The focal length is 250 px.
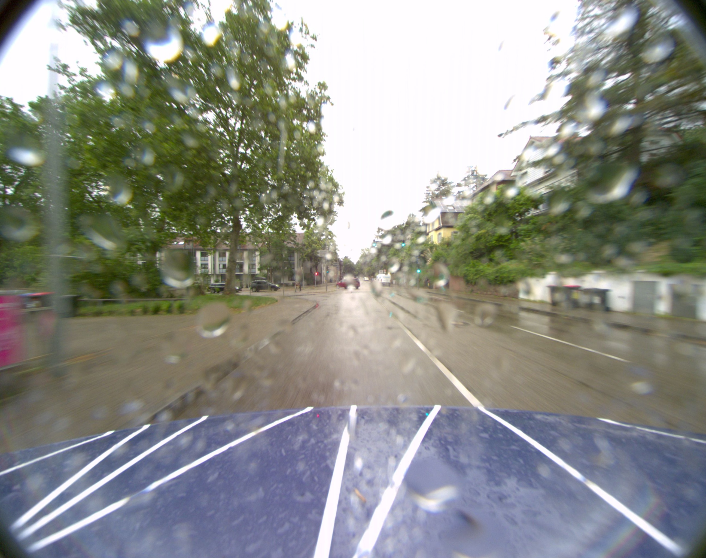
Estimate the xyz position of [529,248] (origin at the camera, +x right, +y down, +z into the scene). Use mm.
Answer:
(10609, -2041, 14991)

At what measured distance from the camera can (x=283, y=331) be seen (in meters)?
7.95

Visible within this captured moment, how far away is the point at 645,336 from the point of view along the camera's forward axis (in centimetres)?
706

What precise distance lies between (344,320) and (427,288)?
1027 inches

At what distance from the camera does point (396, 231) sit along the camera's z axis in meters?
65.0

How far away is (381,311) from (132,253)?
646 inches

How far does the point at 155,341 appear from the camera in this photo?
613 centimetres

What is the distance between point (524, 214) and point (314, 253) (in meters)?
40.6

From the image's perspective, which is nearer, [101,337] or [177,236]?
[101,337]

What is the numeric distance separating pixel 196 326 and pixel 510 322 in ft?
57.2

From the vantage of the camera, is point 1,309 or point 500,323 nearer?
point 1,309

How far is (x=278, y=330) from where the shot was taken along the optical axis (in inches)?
318

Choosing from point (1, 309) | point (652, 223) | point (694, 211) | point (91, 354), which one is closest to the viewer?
point (1, 309)

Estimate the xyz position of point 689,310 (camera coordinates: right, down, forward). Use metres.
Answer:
(10.75, 0.93, 7.96)

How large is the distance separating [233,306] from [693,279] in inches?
687

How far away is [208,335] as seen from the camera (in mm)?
6927

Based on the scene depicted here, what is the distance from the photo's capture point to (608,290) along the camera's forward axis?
10413 millimetres

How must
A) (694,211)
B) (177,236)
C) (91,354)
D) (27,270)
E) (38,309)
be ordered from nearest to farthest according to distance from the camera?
(38,309), (91,354), (694,211), (177,236), (27,270)

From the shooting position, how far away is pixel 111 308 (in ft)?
37.9

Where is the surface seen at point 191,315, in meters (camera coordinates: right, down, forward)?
(-6.95, 1.46, 10.58)

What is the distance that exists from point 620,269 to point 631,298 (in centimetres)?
139

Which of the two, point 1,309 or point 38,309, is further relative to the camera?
point 38,309

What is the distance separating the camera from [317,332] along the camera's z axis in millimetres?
7617
